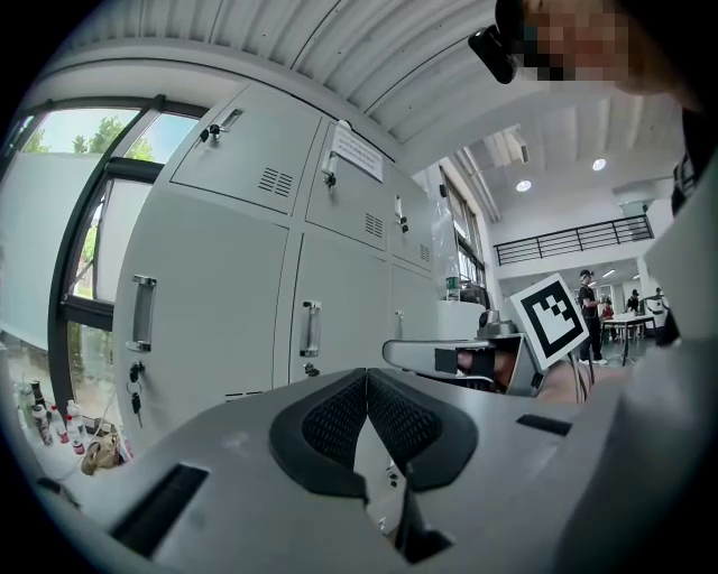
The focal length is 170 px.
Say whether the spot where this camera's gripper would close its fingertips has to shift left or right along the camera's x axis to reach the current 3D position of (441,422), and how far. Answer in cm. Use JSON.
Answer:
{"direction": "right", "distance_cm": 2.1}

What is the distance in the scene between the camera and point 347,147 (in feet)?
1.526

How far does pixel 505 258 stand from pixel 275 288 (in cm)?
685.9

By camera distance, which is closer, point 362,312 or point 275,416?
point 275,416

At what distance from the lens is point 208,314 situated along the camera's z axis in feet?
0.689

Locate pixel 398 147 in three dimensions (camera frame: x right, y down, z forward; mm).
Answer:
(365, -1390, 1395)

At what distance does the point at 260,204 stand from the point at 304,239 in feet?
0.377

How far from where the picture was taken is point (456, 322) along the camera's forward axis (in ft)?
2.249

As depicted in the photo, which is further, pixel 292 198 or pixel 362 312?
pixel 362 312

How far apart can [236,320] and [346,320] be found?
0.225 meters

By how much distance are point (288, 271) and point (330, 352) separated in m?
0.189

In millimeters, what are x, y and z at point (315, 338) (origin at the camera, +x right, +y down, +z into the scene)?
(-95, 106, 332)

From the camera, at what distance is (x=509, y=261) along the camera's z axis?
184.39 inches

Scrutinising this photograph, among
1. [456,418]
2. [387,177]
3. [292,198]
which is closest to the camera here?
[456,418]

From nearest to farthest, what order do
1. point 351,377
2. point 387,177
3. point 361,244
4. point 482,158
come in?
point 351,377 → point 361,244 → point 387,177 → point 482,158

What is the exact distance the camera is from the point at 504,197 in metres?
4.308

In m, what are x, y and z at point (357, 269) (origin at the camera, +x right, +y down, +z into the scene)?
(-0.012, -0.043, 0.428)

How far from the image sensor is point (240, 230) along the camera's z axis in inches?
10.23

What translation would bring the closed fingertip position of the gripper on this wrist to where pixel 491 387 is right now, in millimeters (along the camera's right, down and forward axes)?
(104, 34, 3)

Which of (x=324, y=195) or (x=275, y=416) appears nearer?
(x=275, y=416)

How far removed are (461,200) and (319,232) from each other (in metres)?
5.777

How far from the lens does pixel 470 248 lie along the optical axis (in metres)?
3.673

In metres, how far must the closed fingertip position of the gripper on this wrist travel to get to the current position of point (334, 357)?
0.272

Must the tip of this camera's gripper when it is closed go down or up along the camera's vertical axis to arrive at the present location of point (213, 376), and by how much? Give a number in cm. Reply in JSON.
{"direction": "down", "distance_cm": 8.9}

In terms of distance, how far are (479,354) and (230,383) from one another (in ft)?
1.133

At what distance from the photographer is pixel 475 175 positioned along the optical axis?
3792mm

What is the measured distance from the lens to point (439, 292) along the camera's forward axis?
741mm
